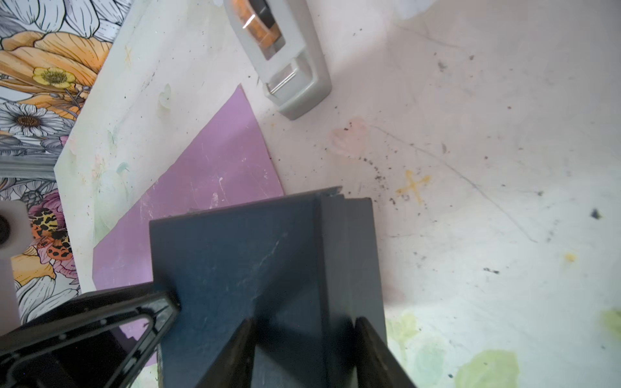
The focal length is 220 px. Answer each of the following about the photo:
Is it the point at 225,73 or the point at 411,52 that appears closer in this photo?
the point at 411,52

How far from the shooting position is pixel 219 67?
26.6 centimetres

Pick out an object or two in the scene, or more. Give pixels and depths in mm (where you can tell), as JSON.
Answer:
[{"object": "grey tape dispenser", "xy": [285, 67]}, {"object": "paper", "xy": [218, 161], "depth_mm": 279}, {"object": "gift box", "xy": [234, 251], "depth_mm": 100}]

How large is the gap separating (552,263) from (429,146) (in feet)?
0.330

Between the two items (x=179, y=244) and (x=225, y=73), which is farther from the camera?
(x=225, y=73)

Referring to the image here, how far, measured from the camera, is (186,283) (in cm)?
12.3

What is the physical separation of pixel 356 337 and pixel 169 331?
118 mm

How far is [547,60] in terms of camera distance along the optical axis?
0.426ft

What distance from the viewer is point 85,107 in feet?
1.573

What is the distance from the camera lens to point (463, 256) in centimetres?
15.8

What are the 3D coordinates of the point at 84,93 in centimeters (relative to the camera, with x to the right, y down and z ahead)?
(-51.5, -24.8, 50.9)

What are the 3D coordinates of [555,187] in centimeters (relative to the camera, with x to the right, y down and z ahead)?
(15.3, -1.1, 13.2)

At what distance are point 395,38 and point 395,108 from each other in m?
0.049

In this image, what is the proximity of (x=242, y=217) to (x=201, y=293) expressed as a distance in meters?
0.051

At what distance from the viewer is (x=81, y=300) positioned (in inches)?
5.74

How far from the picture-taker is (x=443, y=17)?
6.02 inches

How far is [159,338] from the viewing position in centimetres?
12.4
